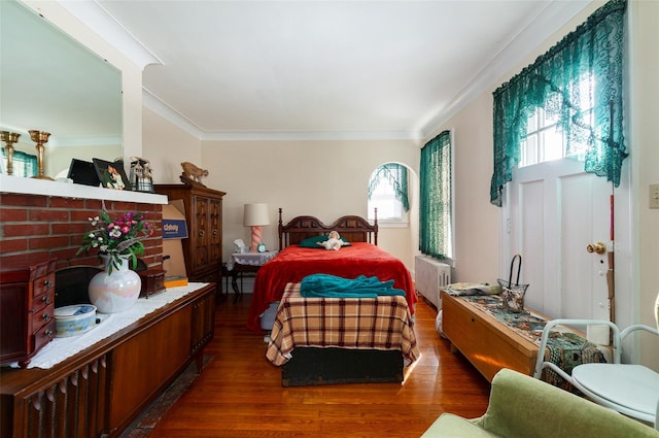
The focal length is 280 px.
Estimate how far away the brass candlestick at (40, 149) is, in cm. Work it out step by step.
Edges: (39, 130), (40, 179)
Real size ≈ 25.7 cm
Size in the image = √((40 - 39)² + (179 - 130)²) = 49 px
Depth = focal length × real size / size in the image = 280 × 25.7 / 49 = 146.9 cm
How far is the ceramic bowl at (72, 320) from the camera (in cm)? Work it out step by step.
Edges: (54, 320), (96, 320)
Real size ≈ 18.9 cm
Size in the image = 96 - 54 = 42 px
Depth = focal length × real size / size in the image = 280 × 18.9 / 42 = 126.0 cm
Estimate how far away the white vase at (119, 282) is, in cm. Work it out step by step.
Edges: (109, 255), (109, 314)
Real size ≈ 32.0 cm
Size in the image = 314 - 255 = 59 px
Depth = focal length × real size / size in the image = 280 × 32.0 / 59 = 151.9 cm
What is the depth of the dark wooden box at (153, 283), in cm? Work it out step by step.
Edges: (148, 269), (148, 297)
Real size ≈ 18.8 cm
Size in the image = 297 - 269 = 28 px
Depth = focal length × real size / size in the image = 280 × 18.8 / 28 = 188.0 cm
